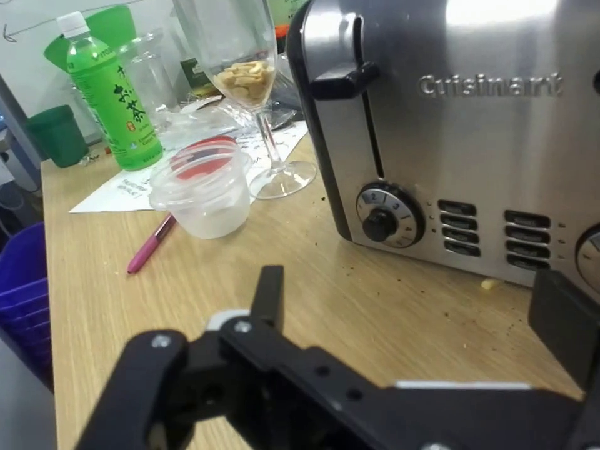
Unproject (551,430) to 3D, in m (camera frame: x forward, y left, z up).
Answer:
(0.081, -0.046, -0.038)

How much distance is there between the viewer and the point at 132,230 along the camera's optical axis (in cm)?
50.3

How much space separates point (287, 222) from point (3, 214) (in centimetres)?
129.9

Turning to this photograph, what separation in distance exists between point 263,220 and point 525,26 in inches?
11.60

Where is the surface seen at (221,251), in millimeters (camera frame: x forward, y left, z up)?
(419, 70, -24)

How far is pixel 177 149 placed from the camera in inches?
26.03

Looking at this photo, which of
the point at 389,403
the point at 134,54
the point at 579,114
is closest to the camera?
the point at 389,403

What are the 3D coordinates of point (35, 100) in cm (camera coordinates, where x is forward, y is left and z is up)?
(84.1, 46.7, 22.0)

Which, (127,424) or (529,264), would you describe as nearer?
(127,424)

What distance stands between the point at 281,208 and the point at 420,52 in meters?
0.247

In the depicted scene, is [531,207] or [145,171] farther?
[145,171]

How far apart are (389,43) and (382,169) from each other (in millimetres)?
81

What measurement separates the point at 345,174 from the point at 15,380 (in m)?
0.860

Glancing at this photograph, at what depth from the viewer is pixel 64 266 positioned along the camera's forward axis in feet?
1.573

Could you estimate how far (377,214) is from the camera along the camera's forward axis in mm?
299

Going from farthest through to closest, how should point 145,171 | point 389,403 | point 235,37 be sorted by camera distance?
point 145,171, point 235,37, point 389,403

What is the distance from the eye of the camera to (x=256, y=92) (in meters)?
0.439

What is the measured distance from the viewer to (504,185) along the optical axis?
23.7cm

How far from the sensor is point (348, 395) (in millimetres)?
84

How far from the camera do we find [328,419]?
81 mm

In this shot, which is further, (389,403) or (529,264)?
(529,264)

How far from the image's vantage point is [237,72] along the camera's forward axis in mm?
436

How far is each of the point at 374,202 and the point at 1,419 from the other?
933 mm
